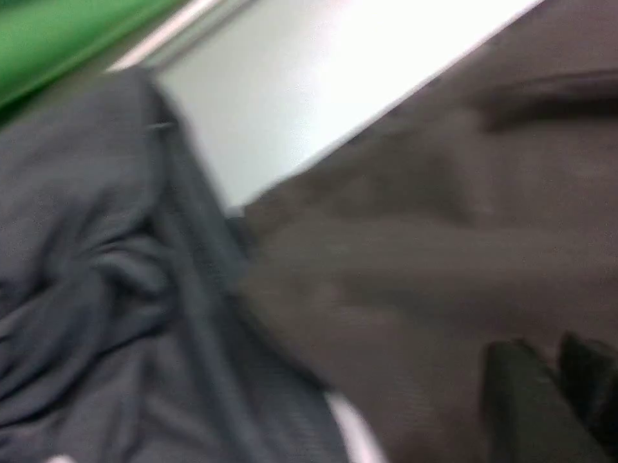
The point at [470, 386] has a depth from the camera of 21.5 cm.
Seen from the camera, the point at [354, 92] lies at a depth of 25.3 cm.
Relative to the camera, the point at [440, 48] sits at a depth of 24.8 cm.
